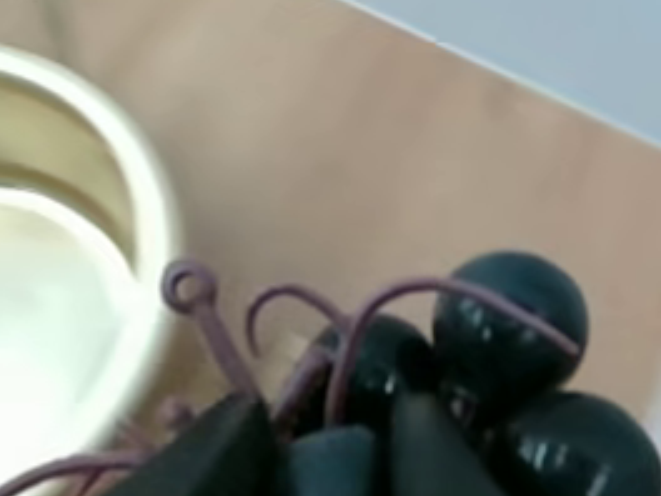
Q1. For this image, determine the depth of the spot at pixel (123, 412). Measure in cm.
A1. roughly 29.7 cm

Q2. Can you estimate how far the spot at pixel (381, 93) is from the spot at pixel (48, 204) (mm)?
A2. roughly 164 mm

